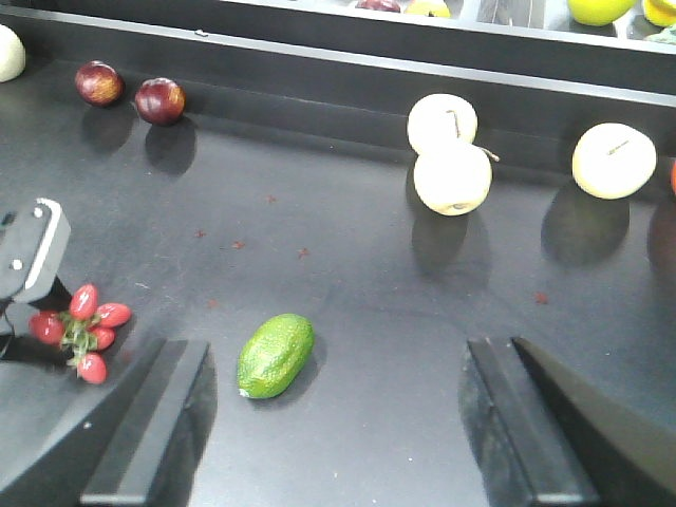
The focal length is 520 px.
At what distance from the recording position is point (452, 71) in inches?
26.86

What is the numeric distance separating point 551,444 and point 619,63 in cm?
76.7

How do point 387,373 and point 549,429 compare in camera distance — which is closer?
point 549,429

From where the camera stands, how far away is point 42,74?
0.824 m

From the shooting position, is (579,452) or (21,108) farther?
(21,108)

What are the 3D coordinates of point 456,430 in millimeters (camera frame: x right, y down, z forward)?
(99, 163, 441)

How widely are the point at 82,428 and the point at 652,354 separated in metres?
0.522

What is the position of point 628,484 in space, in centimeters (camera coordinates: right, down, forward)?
(3.6, 3.1, 6.5)

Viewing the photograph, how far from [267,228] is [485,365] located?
512 mm

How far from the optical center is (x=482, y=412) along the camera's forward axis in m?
0.097

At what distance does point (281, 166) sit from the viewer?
26.41 inches

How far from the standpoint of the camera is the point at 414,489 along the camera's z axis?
1.348 ft

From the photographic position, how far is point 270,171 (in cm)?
66.5

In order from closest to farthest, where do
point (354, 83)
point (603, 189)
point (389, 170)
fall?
point (603, 189)
point (389, 170)
point (354, 83)

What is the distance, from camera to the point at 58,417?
0.455 m

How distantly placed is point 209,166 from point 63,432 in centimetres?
34.9

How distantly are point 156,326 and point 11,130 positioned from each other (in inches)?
16.70

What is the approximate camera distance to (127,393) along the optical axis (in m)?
0.093

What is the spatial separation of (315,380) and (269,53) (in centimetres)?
46.9

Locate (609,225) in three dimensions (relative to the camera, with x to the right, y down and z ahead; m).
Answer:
(0.304, -0.012, 0.591)

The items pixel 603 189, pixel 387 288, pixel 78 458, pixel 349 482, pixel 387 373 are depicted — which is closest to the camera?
pixel 78 458

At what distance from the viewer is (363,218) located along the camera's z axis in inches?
23.92

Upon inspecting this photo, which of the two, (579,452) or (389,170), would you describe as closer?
(579,452)
